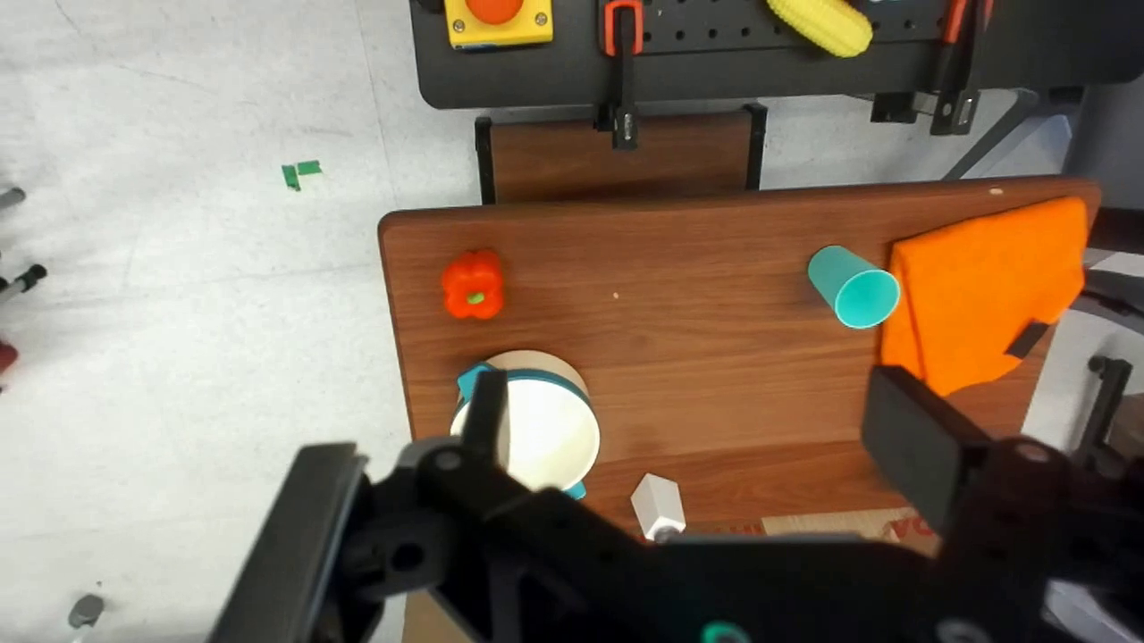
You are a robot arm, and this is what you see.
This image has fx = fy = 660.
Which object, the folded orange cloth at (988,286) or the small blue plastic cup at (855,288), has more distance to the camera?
The folded orange cloth
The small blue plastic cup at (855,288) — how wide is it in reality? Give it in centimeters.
Approximately 4.9 centimeters
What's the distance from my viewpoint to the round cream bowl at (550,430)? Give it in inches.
Approximately 22.7 inches
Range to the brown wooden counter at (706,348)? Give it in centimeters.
Approximately 61.0 centimeters
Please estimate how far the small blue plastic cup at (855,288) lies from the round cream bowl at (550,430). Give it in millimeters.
Approximately 278 millimeters
